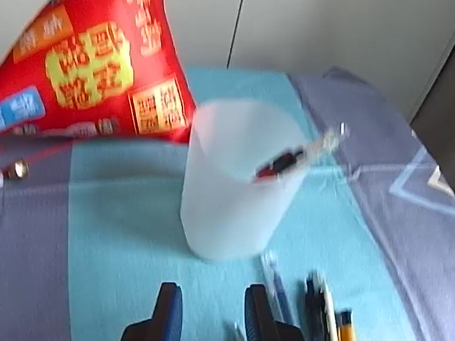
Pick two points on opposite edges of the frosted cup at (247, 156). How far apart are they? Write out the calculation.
Physical size ≈ 10.9 cm
Endpoints: (233, 258), (256, 101)
Size in pixels = √((256 - 233)² + (258 - 101)²) = 159 px
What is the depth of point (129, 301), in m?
0.229
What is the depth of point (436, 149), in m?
0.830
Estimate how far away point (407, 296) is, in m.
0.265
